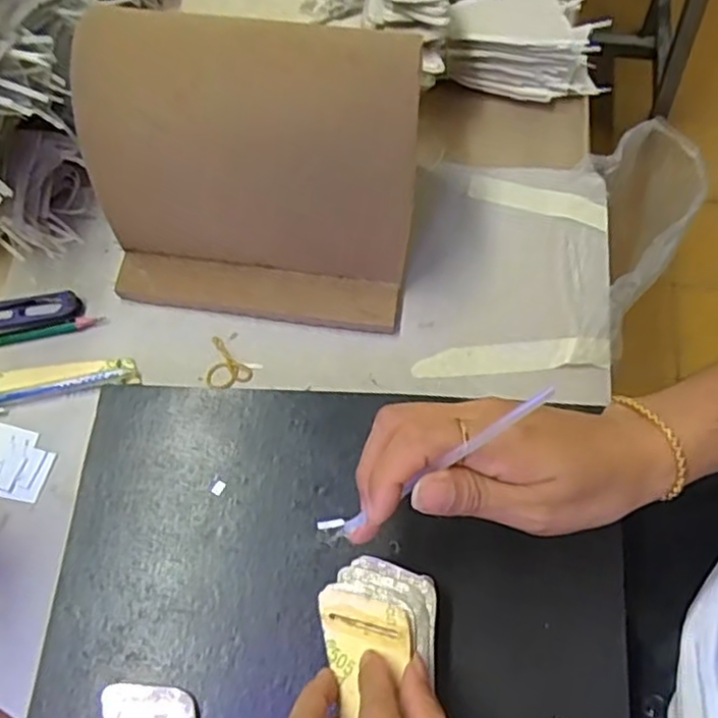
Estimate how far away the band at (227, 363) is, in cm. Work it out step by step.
Opposite edges: (219, 337), (219, 389)
True size ≈ 3.3 cm
Size in the image = 389 - 337 = 52 px
Focal length ≈ 690 px
Depth = focal length · true size / size in the image = 690 · 3.3 / 52 = 43.8 cm
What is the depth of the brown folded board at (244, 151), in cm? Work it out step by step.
Opposite edges: (77, 142), (416, 142)
True size ≈ 19.6 cm
Size in the image = 416 - 77 = 339 px
Depth = focal length · true size / size in the image = 690 · 19.6 / 339 = 39.9 cm
